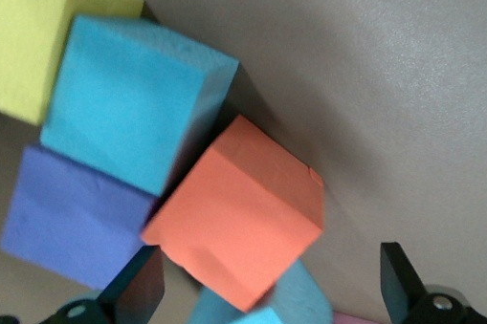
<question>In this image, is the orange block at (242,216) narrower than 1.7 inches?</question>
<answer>No</answer>
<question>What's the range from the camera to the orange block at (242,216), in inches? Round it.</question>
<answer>6</answer>
